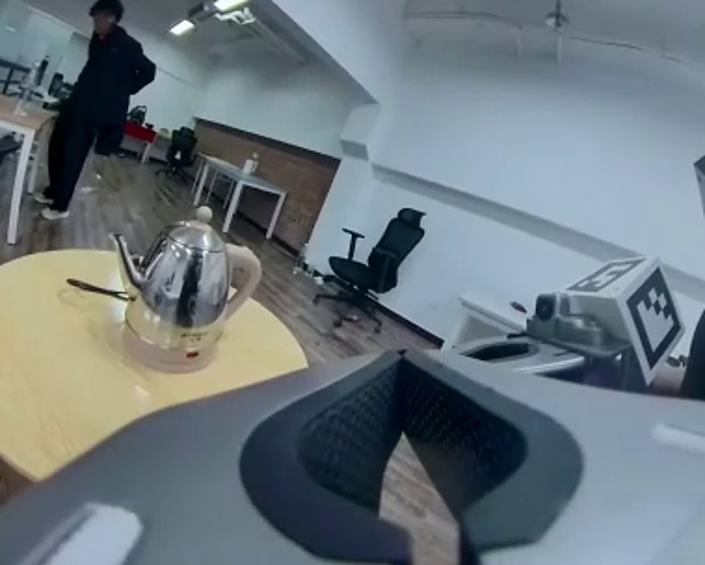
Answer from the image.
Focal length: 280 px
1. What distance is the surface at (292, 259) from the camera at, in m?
It's about 3.688 m away.
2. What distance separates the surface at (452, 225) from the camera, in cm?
253.1 cm.
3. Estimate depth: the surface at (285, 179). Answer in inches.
Looks like 155.3 in.
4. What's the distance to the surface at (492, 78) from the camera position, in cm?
Its depth is about 209.2 cm.
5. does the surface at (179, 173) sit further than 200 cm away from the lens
yep
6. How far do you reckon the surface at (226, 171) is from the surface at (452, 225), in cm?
Looks like 318.6 cm.
